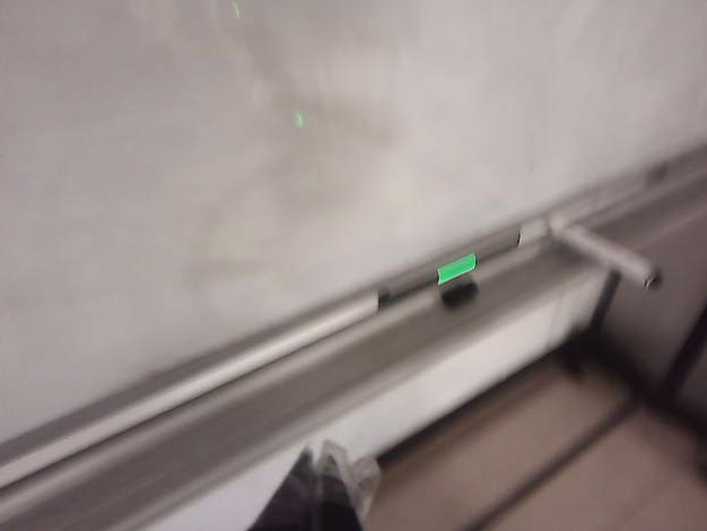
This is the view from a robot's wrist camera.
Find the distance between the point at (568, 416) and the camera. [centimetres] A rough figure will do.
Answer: 149 centimetres.
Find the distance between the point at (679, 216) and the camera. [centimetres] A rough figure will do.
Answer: 58 centimetres.
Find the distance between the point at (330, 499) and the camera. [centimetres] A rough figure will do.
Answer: 8 centimetres.
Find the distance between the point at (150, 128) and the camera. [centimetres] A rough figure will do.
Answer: 25 centimetres.
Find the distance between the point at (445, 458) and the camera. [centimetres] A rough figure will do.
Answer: 139 centimetres.
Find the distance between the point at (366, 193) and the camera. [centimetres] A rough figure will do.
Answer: 36 centimetres.
